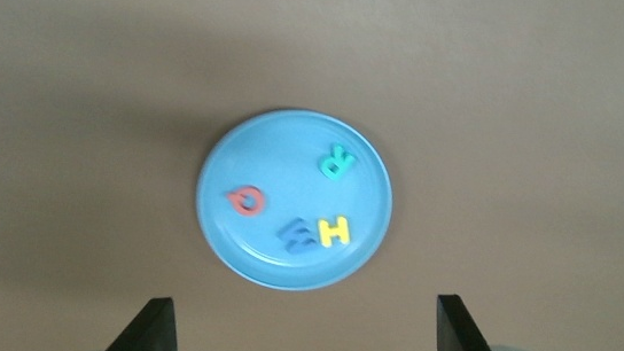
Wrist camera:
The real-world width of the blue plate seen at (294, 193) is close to 197 mm.
